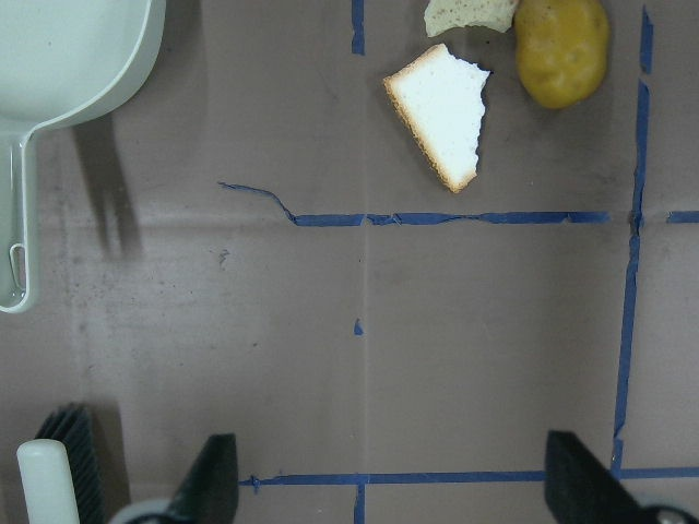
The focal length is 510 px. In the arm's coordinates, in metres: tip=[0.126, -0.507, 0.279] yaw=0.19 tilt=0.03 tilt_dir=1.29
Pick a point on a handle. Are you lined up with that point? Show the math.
Handle: pixel (18, 157)
Going straight down, the gripper lands at: (361, 301)
Gap right in the picture: about -0.245 m
Gap up in the picture: about 0.119 m
Picture right, in the arm's axes = (cos(yaw), sin(yaw)) = (cos(0.19), sin(0.19)) = (0.982, 0.189)
Picture up, in the arm's axes = (-sin(yaw), cos(yaw)) = (-0.189, 0.982)
Move = gap right * picture right + gap up * picture up = -0.245 * (0.982, 0.189) + 0.119 * (-0.189, 0.982) = (-0.263, 0.071) m
Goal = tip + move = (0.126, -0.507) + (-0.263, 0.071) = (-0.137, -0.436) m
Length of the move = sqrt((-0.263)^2 + 0.071^2) = 0.272 m
Lined up (within 0.02 m)? 0.272 >= 0.02, so no
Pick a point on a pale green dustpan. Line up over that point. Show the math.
Pale green dustpan: pixel (79, 57)
Going straight down, the gripper lands at: (361, 301)
Gap right in the picture: about -0.226 m
Gap up in the picture: about 0.206 m
Picture right, in the arm's axes = (cos(yaw), sin(yaw)) = (cos(0.19), sin(0.19)) = (0.982, 0.189)
Picture up, in the arm's axes = (-sin(yaw), cos(yaw)) = (-0.189, 0.982)
Move = gap right * picture right + gap up * picture up = -0.226 * (0.982, 0.189) + 0.206 * (-0.189, 0.982) = (-0.261, 0.160) m
Goal = tip + move = (0.126, -0.507) + (-0.261, 0.160) = (-0.135, -0.347) m
Length of the move = sqrt((-0.261)^2 + 0.160^2) = 0.306 m
Already lined up (within 0.02 m)? 0.306 >= 0.02, so no
